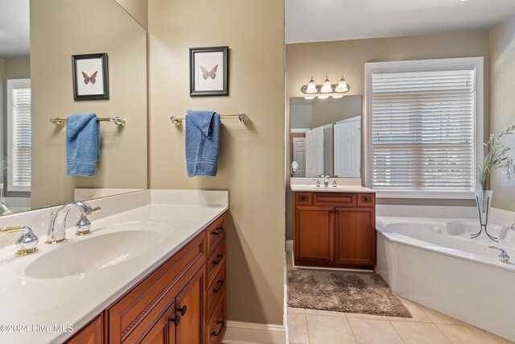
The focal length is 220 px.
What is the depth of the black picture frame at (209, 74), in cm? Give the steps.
Edge pixels: (209, 46), (209, 95)
Real span ≈ 33.0 cm
Apparent span = 95 − 46 = 49 px
Depth = focal length × real span / apparent span = 220 × 33.0 / 49 = 148.2 cm
